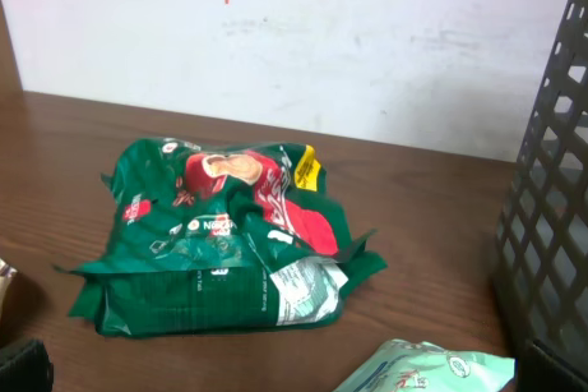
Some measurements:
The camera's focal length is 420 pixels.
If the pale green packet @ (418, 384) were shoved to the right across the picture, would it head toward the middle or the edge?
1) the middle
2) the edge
2
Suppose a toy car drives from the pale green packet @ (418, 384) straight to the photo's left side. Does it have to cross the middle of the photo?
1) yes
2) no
1
